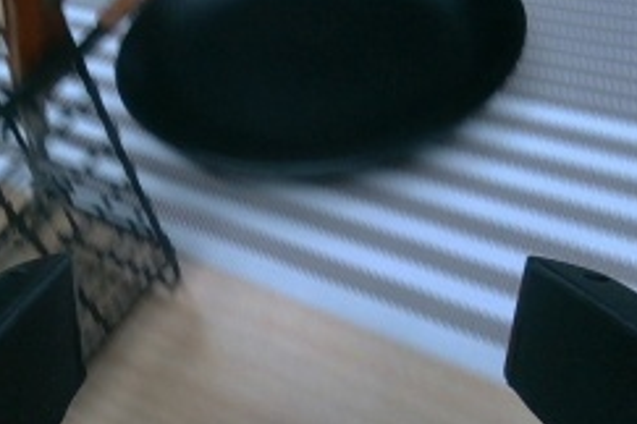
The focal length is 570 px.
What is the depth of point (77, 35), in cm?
38.5
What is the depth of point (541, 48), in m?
0.30
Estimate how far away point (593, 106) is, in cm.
27.2
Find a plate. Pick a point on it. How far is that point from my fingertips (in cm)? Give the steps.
Where the fingertips would meet: pixel (282, 305), depth ~ 11.2 cm
Plate: pixel (326, 48), depth ~ 31.6 cm
Forward = object depth - fingertip depth = 31.6 - 11.2 = 20.4 cm
Right of the fingertips ~ 4.1 cm
Down from the fingertips ~ -12.8 cm
Total distance = sqrt(forward**2 + right**2 + down**2) = sqrt(20.4**2 + 4.1**2 + (-12.8)**2) = 24.4 cm
